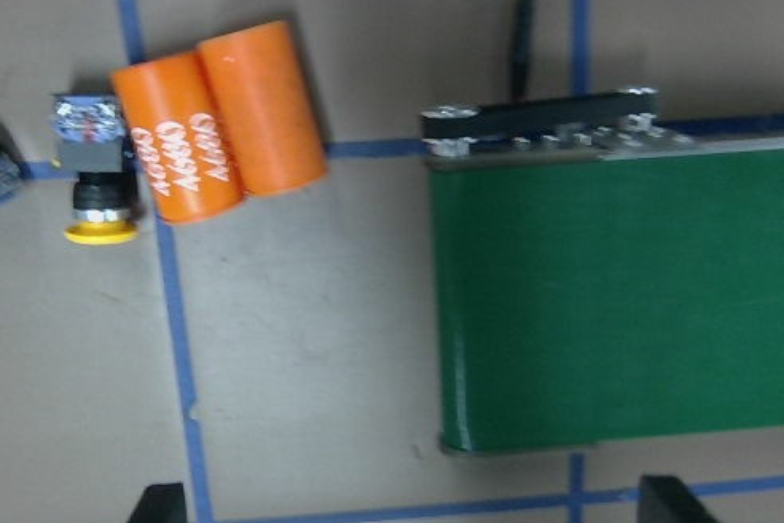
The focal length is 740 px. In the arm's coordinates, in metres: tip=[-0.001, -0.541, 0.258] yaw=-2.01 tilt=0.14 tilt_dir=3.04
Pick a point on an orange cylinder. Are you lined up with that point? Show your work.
Orange cylinder: pixel (254, 72)
Where the gripper would land: (349, 215)
Error right in the picture ≈ -0.047 m
Error up in the picture ≈ 0.083 m
Picture right, in the arm's axes = (cos(yaw), sin(yaw)) = (cos(-2.01), sin(-2.01)) = (-0.425, -0.905)
Picture up, in the arm's axes = (-sin(yaw), cos(yaw)) = (0.905, -0.425)
Move = error right * picture right + error up * picture up = -0.047 * (-0.425, -0.905) + 0.083 * (0.905, -0.425) = (0.095, 0.007) m
Target = tip + move = (-0.001, -0.541) + (0.095, 0.007) = (0.094, -0.534) m
Length of the move = sqrt(0.095^2 + 0.007^2) = 0.095 m
Lined up (within 0.02 m)? 0.095 >= 0.02, so no
